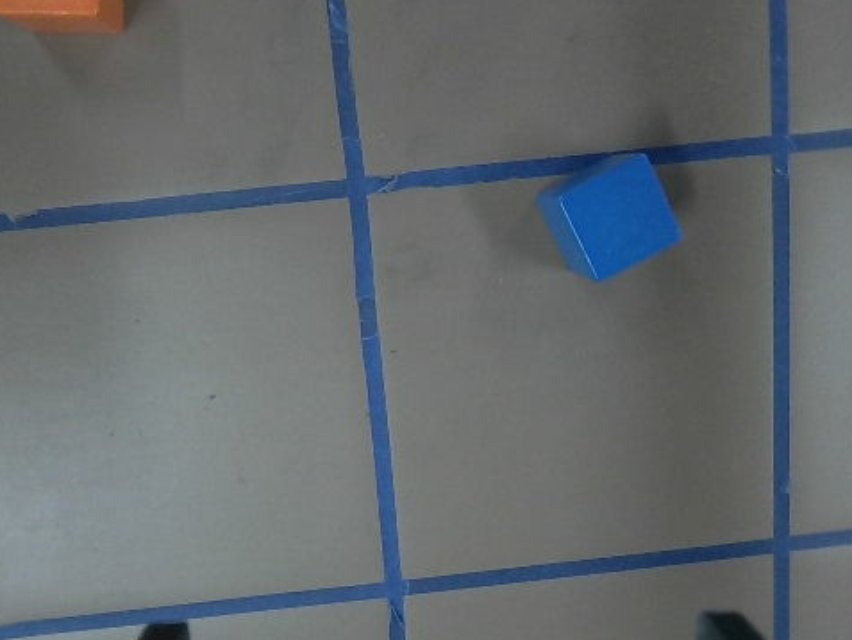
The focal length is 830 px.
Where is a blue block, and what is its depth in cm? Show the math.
Pixel: (609, 215)
Endpoints: (587, 170), (633, 263)
Apparent size = √((633 - 587)² + (263 - 170)²) = 104 px
Actual size ≈ 5.2 cm
Depth = focal length × actual size / apparent size = 830 × 5.2 / 104 = 41.5 cm
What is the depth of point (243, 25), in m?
0.438
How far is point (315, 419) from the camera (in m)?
0.479
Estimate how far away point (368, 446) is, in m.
0.484
